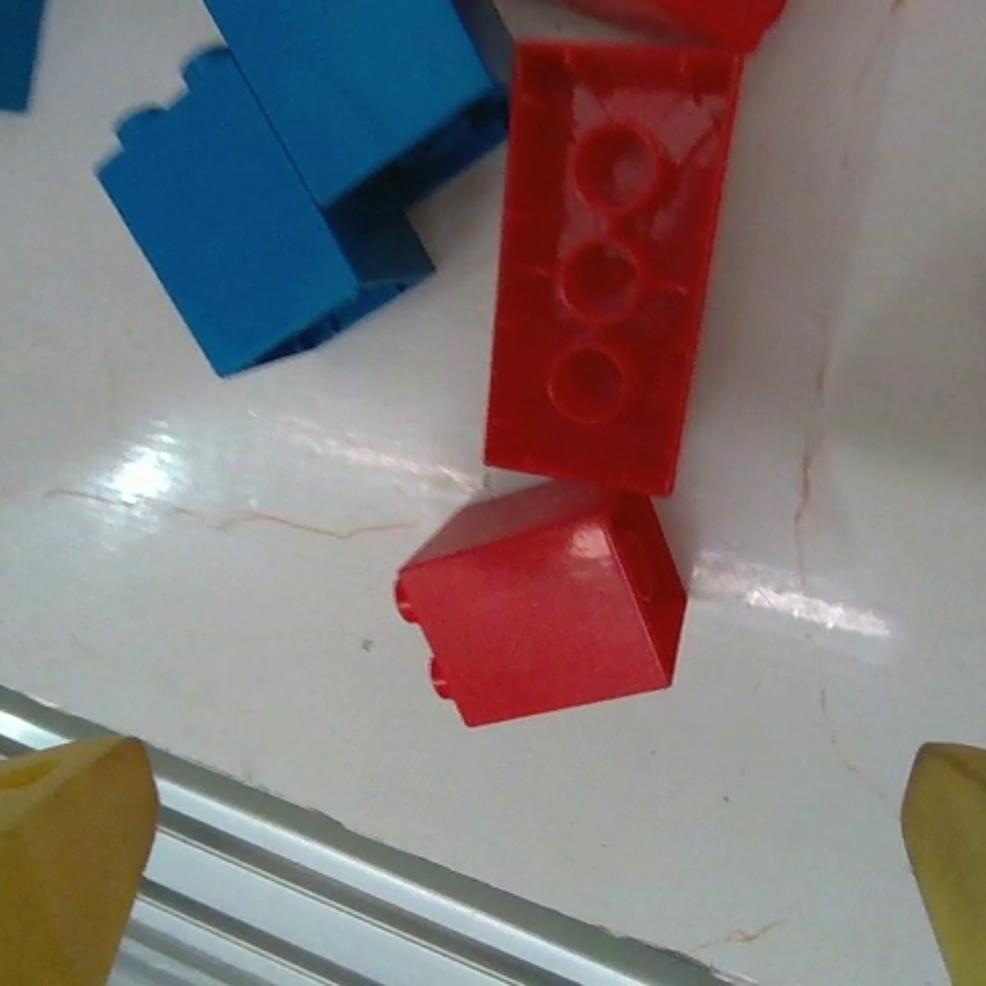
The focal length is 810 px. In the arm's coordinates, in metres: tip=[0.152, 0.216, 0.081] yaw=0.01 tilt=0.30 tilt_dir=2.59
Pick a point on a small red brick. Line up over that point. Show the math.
Small red brick: at (545, 600)
Where the gripper would land: (592, 632)
Error right in the image: about -0.008 m
Error up in the image: about 0.005 m
Image right, in the arm's axes = (cos(yaw), sin(yaw)) = (cos(0.01), sin(0.01)) = (1.000, 0.010)
Image up, in the arm's axes = (-sin(yaw), cos(yaw)) = (-0.010, 1.000)
Move = error right * image right + error up * image up = -0.008 * (1.000, 0.010) + 0.005 * (-0.010, 1.000) = (-0.008, 0.005) m
Target = tip + move = (0.152, 0.216) + (-0.008, 0.005) = (0.144, 0.221) m
Distance to move = sqrt((-0.008)^2 + 0.005^2) = 0.009 m
Lined up before the move (within 0.02 m)? 0.009 < 0.02, so yes
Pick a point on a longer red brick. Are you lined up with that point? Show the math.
Longer red brick: at (611, 257)
Where the gripper would land: (592, 632)
Error right in the image: about 0.000 m
Error up in the image: about 0.058 m
Image right, in the arm's axes = (cos(yaw), sin(yaw)) = (cos(0.01), sin(0.01)) = (1.000, 0.010)
Image up, in the arm's axes = (-sin(yaw), cos(yaw)) = (-0.010, 1.000)
Move = error right * image right + error up * image up = 0.000 * (1.000, 0.010) + 0.058 * (-0.010, 1.000) = (-0.001, 0.058) m
Target = tip + move = (0.152, 0.216) + (-0.001, 0.058) = (0.151, 0.274) m
Distance to move = sqrt((-0.001)^2 + 0.058^2) = 0.058 m
Lined up (within 0.02 m)? 0.058 >= 0.02, so no
